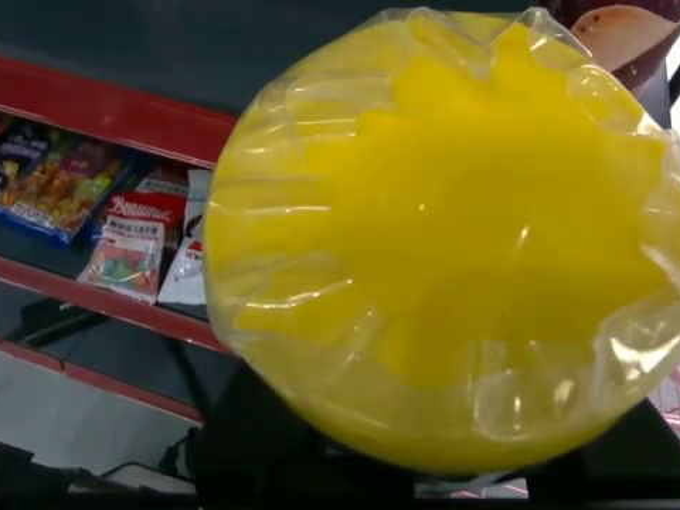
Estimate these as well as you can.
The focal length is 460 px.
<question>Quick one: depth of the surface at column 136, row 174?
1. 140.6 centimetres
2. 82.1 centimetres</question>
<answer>2.</answer>
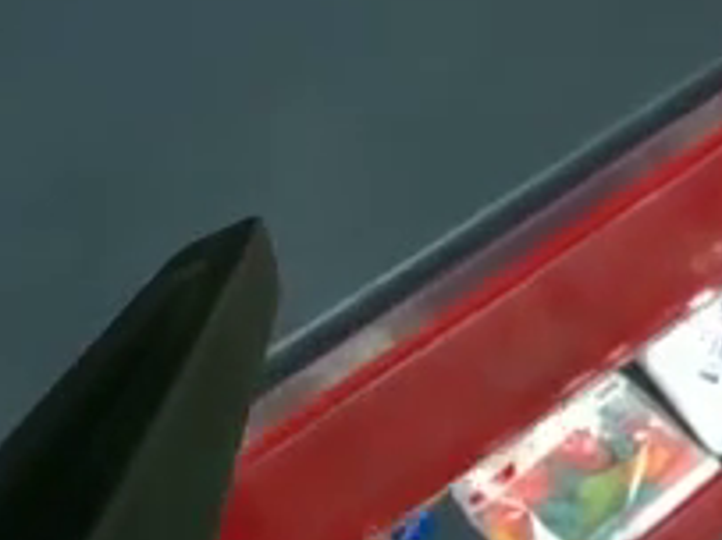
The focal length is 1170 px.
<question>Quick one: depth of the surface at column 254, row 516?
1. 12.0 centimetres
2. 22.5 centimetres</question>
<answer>2.</answer>
